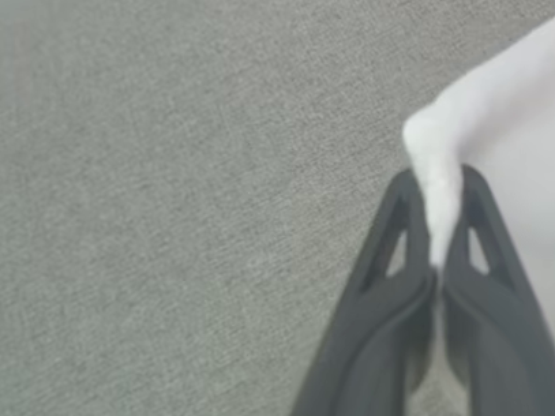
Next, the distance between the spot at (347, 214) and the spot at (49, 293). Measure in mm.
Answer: 125 millimetres
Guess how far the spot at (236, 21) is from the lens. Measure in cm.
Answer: 31.6 centimetres
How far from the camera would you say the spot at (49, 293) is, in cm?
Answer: 29.9 centimetres
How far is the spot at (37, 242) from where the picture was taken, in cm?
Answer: 31.2 centimetres
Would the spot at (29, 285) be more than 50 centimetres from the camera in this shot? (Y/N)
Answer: N
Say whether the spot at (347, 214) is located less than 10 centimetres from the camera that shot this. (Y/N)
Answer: N
